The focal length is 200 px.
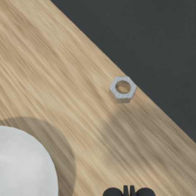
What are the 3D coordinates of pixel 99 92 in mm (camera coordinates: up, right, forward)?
(7, 2, 225)

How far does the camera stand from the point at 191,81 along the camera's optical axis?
1338 mm

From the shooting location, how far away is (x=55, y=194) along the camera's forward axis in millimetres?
153

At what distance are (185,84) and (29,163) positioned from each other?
132.0 centimetres

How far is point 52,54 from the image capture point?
0.803 ft

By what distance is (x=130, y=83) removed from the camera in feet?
0.71

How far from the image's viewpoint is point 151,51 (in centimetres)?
143.6

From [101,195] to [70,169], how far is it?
0.04m

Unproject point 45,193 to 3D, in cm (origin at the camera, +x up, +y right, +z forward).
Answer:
(-7.9, -4.3, 16.9)

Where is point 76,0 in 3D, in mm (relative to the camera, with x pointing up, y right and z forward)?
(773, -173, 1625)

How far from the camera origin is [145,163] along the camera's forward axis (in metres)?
0.19

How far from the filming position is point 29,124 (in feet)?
0.68

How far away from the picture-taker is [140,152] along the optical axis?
0.20m

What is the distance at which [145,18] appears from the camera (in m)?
1.57

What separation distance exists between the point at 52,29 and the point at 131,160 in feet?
0.61

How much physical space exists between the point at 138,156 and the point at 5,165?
0.12 m
